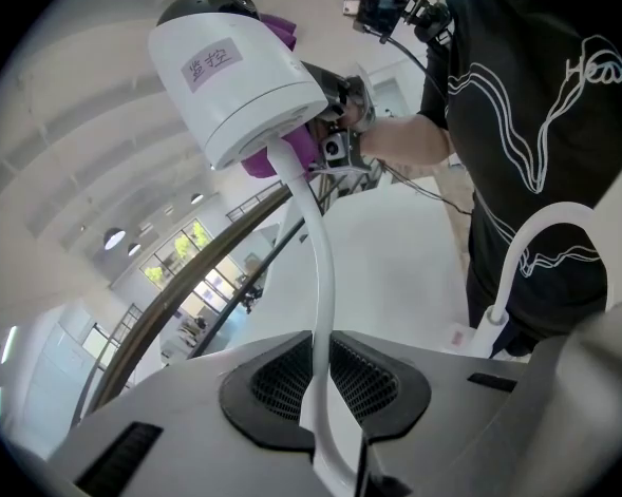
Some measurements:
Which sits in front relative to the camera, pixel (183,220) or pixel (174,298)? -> Pixel (174,298)
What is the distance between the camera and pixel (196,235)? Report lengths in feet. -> Around 20.5 feet
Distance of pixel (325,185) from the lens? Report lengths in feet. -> Around 12.9 feet
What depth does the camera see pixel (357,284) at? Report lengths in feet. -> Around 1.4 feet
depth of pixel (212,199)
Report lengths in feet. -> Around 22.0 feet
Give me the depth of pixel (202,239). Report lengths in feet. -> Around 20.9 feet
